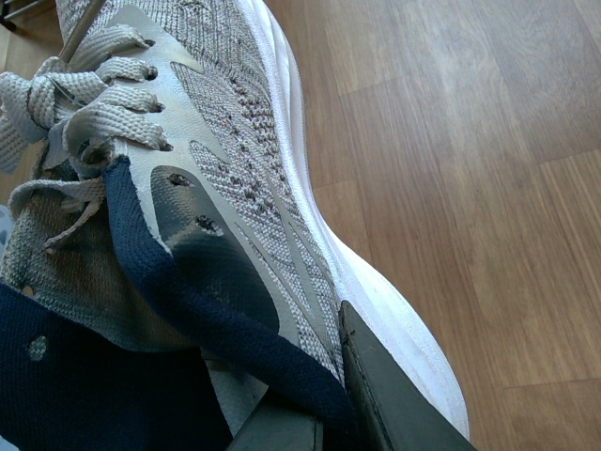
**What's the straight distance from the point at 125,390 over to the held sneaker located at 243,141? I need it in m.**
Roughly 0.074 m

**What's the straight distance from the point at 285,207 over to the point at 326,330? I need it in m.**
Roughly 0.036 m

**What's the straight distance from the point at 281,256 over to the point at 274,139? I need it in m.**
Roughly 0.052 m

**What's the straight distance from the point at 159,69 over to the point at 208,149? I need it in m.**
Roughly 0.034 m

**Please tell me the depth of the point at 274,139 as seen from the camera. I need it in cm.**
Roughly 12.4 cm

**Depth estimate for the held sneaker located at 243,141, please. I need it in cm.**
Roughly 10.5 cm

